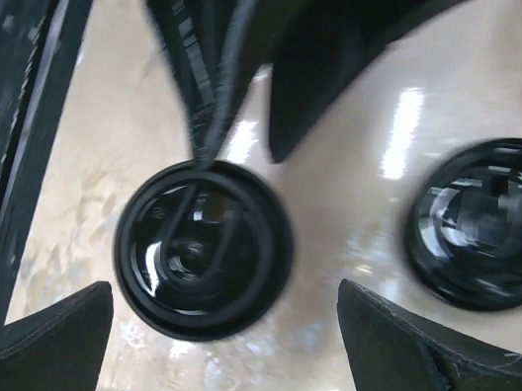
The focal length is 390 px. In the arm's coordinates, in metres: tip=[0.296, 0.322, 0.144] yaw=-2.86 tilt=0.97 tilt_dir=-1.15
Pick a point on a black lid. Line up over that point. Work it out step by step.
Black lid: at (203, 242)
Going straight down, the gripper lands at: (234, 287)
Error right in the image ≈ -0.014 m
Error up in the image ≈ 0.020 m
Image right, in the arm's axes = (cos(yaw), sin(yaw)) = (cos(-2.86), sin(-2.86)) = (-0.961, -0.278)
Image up, in the arm's axes = (-sin(yaw), cos(yaw)) = (0.278, -0.961)
Move = error right × image right + error up × image up = -0.014 × (-0.961, -0.278) + 0.020 × (0.278, -0.961) = (0.019, -0.015) m
Goal = tip + move = (0.296, 0.322) + (0.019, -0.015) = (0.315, 0.307) m
Distance to move = √(0.019² + (-0.015)²) = 0.024 m
Lined up already (within 0.02 m)? 0.024 ≥ 0.02, so no
